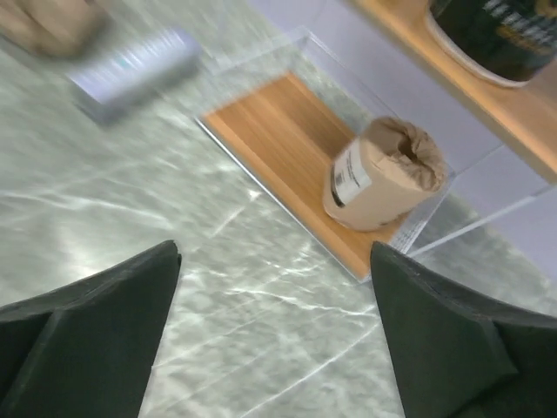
Query: How much space is there between your fingertips and the tan kraft-wrapped paper towel roll seen at (392, 167) in inches? Number only.
Result: 9.5
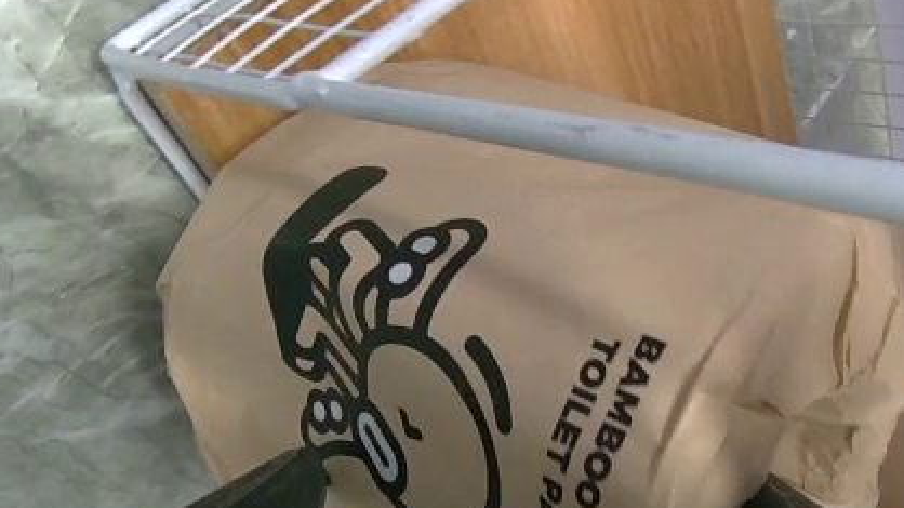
Query: How much space is there between your fingertips and the tan kraft-wrapped paper towel roll seen at (546, 362) in inches? Number only.
Result: 1.6
